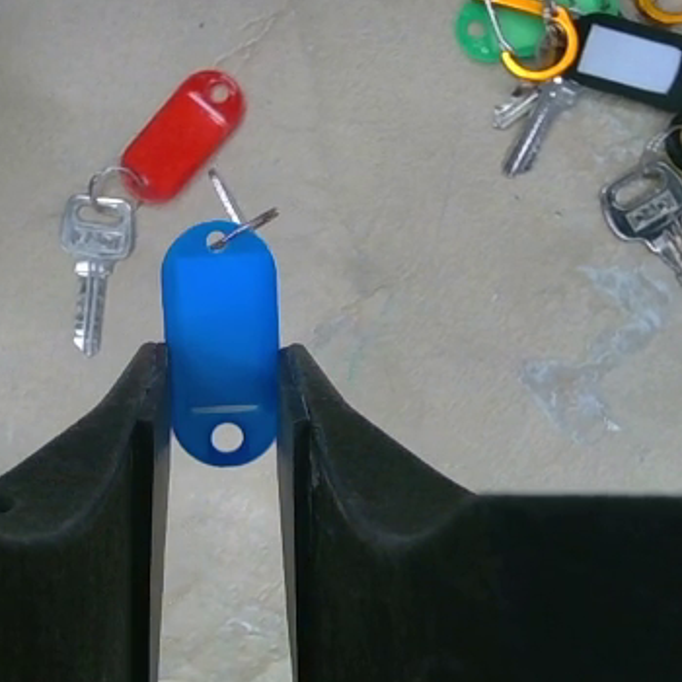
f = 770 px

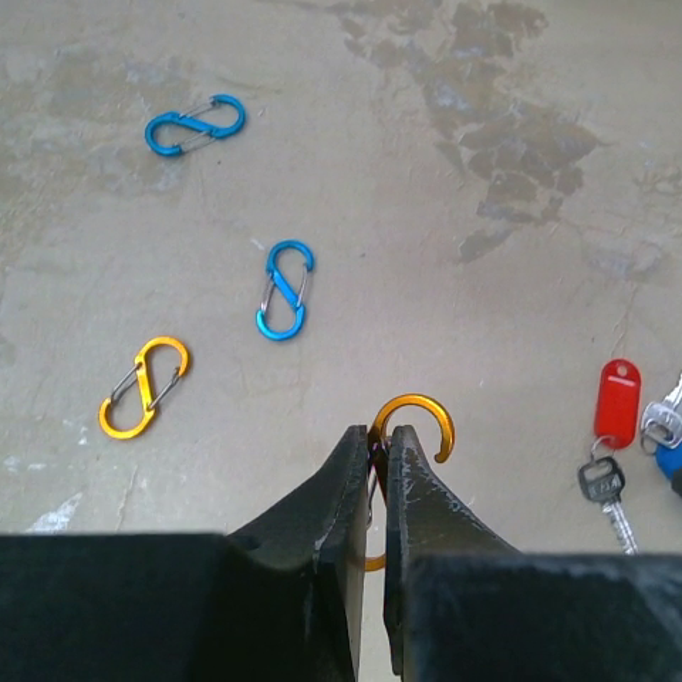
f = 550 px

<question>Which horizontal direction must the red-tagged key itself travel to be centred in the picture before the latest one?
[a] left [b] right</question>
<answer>b</answer>
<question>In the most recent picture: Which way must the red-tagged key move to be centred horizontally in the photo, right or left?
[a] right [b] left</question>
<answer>b</answer>
